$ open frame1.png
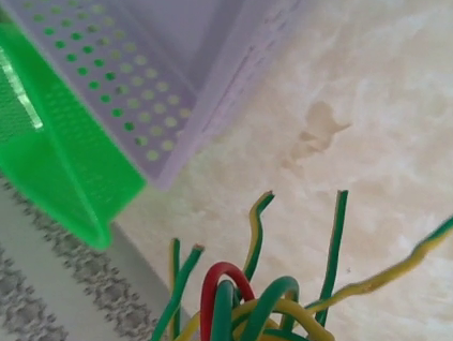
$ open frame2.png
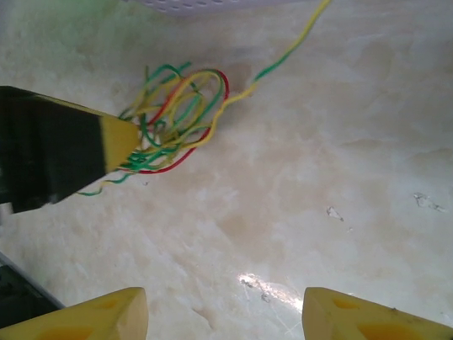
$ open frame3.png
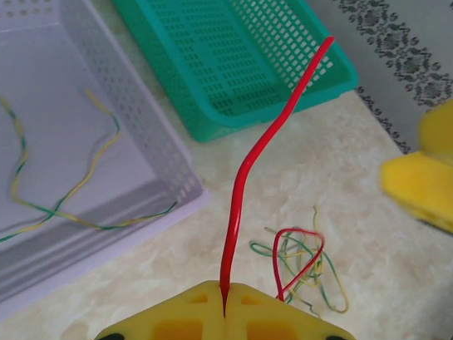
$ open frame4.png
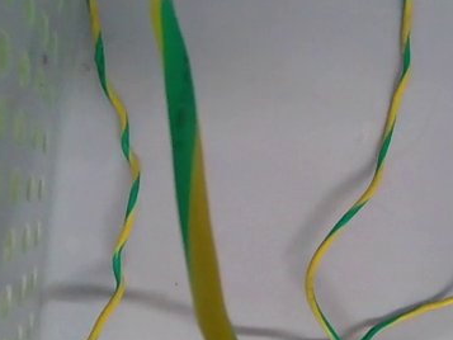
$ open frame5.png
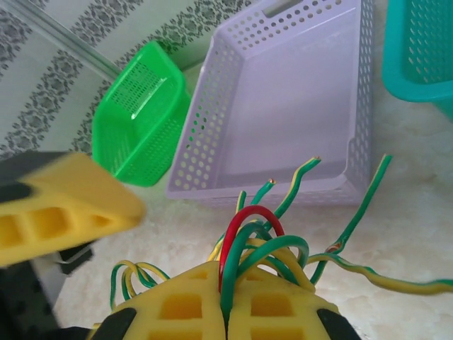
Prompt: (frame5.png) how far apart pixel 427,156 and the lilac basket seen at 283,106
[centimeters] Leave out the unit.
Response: 20.7

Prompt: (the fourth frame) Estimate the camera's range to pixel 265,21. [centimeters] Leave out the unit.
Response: 19.6

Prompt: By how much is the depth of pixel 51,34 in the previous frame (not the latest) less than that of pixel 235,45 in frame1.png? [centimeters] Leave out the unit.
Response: 2.5

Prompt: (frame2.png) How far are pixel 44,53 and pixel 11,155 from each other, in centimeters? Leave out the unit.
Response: 35.4

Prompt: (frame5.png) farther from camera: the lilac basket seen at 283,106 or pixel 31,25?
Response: pixel 31,25

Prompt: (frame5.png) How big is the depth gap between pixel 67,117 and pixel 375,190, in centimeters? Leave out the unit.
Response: 47.6

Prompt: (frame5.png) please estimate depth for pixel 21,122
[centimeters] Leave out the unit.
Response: 67.9

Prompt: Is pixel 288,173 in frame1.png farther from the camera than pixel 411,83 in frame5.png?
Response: yes

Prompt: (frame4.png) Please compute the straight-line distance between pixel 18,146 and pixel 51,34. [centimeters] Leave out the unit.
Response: 4.2

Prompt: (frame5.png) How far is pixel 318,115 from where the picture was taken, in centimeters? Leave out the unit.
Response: 36.9

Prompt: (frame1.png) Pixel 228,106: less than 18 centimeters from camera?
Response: no

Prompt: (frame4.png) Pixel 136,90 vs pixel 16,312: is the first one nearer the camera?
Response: no

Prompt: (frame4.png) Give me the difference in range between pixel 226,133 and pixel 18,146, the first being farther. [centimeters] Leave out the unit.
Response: 6.1

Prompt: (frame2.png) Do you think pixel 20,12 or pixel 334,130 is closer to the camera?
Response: pixel 334,130

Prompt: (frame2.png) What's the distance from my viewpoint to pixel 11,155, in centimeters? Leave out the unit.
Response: 15.7

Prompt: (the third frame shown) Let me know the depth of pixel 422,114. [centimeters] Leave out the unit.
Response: 62.3

